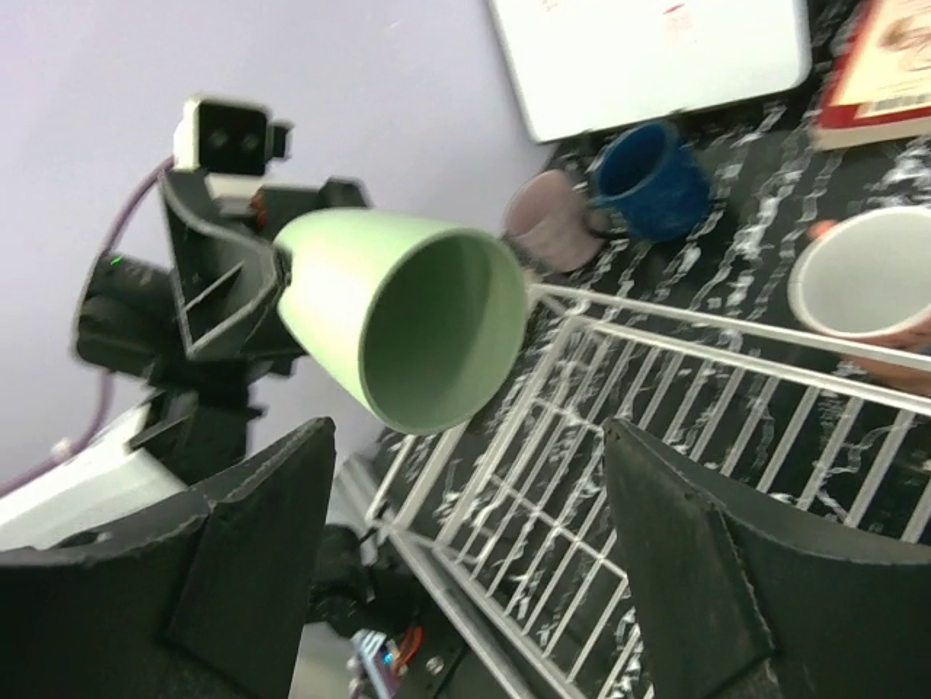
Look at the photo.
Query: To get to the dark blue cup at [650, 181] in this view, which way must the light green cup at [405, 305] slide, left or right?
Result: right
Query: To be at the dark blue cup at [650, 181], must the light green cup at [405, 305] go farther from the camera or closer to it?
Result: farther
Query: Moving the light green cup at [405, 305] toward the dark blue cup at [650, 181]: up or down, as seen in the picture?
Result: up
